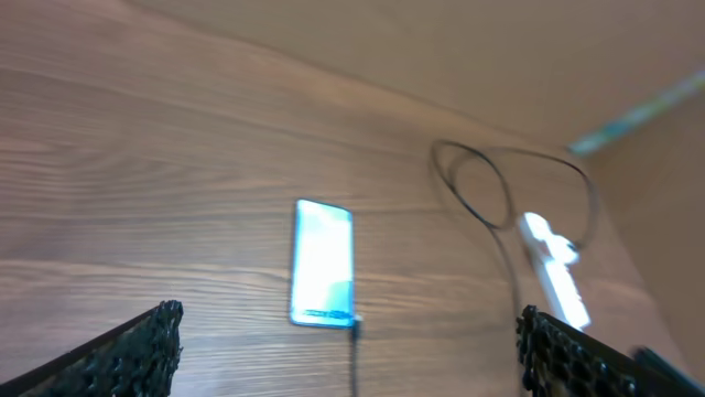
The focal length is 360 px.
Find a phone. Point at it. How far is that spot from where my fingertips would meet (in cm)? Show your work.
Where the fingertips would meet: pixel (349, 326), depth ≈ 9.5 cm
Phone: pixel (322, 308), depth ≈ 41.0 cm
Ahead = object depth − fingertip depth = 41.0 − 9.5 = 31.5 cm
Right of the fingertips ≈ -3.5 cm
Down from the fingertips ≈ 9.1 cm
Total distance = √(ahead² + right² + down²) = √(31.5² + (-3.5)² + 9.1²) = 33.0 cm
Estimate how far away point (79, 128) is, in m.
0.378
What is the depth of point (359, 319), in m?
0.434
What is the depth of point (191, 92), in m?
0.469
